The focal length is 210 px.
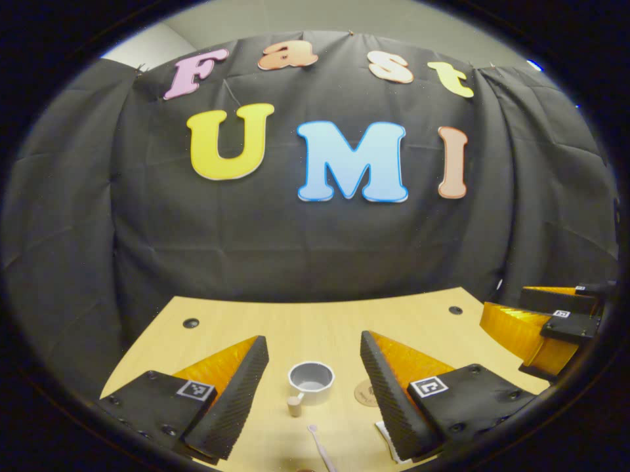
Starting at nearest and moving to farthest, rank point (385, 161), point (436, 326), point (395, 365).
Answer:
point (395, 365) → point (436, 326) → point (385, 161)

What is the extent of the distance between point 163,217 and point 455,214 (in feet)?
3.667

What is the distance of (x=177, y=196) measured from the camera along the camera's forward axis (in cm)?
61.4

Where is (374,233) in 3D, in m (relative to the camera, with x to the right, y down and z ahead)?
(0.202, -0.009, 0.692)

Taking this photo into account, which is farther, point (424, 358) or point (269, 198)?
point (269, 198)

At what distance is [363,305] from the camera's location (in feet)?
2.185

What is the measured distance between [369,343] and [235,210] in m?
0.628

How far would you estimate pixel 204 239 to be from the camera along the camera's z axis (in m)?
0.663

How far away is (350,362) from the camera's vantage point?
1.396ft

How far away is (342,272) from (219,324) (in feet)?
1.513

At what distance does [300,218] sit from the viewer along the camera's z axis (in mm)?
666

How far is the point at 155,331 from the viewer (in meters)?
0.466

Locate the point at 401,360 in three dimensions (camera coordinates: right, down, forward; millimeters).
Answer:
(50, 79, 92)

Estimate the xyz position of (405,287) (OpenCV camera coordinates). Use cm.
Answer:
(36.2, 22.9, 75.4)

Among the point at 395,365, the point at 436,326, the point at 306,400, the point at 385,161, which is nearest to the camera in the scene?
the point at 395,365

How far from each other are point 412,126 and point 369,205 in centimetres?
37.8

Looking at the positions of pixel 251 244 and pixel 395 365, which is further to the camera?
pixel 251 244

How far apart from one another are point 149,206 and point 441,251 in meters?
1.151

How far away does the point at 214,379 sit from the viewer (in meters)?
0.071

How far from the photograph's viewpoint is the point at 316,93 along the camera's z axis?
55.2 centimetres

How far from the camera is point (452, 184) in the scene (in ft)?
2.132

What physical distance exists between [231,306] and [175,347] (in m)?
0.270

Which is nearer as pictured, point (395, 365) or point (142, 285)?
point (395, 365)
